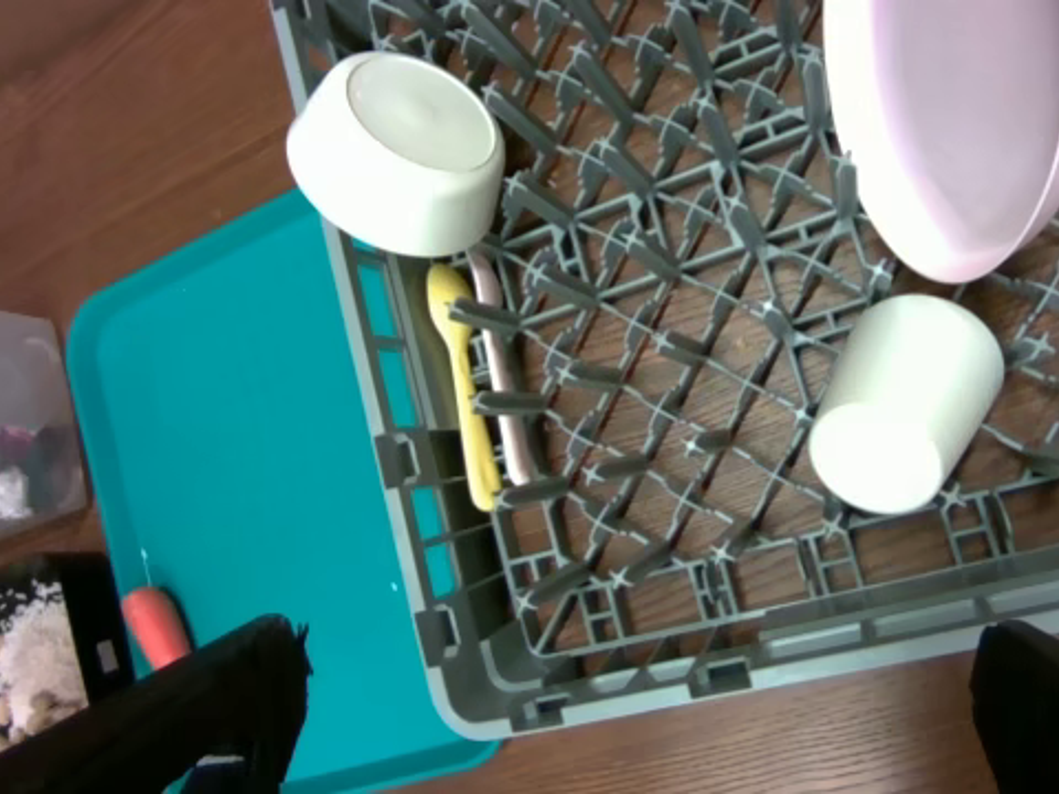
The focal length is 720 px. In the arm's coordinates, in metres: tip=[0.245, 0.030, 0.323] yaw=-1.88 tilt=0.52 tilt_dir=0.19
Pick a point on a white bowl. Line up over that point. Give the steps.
White bowl: at (396, 155)
Spot straight below the gripper: (789, 468)
Offset right in the picture: about -0.187 m
Offset up in the picture: about 0.160 m
Picture right, in the arm's axes = (cos(yaw), sin(yaw)) = (cos(-1.88), sin(-1.88)) = (-0.304, -0.953)
Picture up, in the arm's axes = (-sin(yaw), cos(yaw)) = (0.953, -0.304)
Move = offset right * picture right + offset up * picture up = -0.187 * (-0.304, -0.953) + 0.160 * (0.953, -0.304) = (0.209, 0.130) m
New position = tip + move = (0.245, 0.030) + (0.209, 0.130) = (0.454, 0.160) m
Length of the move = sqrt(0.209^2 + 0.130^2) = 0.246 m
Already lined up (within 0.02 m)? 0.246 >= 0.02, so no
